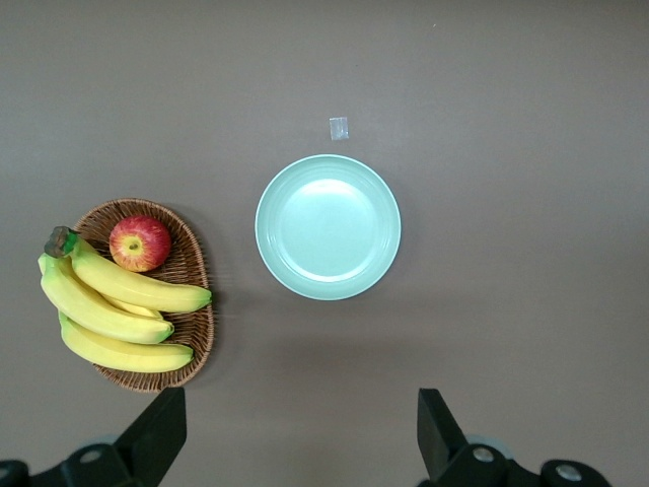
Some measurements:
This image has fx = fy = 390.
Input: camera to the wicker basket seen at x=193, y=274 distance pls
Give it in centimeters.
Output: The wicker basket seen at x=193, y=274 is at a depth of 56.1 cm.
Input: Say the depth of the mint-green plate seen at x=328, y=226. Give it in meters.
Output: The mint-green plate seen at x=328, y=226 is at a depth of 0.552 m.
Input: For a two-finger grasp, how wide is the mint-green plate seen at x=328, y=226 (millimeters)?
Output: The true width of the mint-green plate seen at x=328, y=226 is 199 mm.
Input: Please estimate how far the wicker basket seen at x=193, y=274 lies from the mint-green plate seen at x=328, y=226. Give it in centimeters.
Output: Taking depth into account, the wicker basket seen at x=193, y=274 and the mint-green plate seen at x=328, y=226 are 20.5 cm apart.
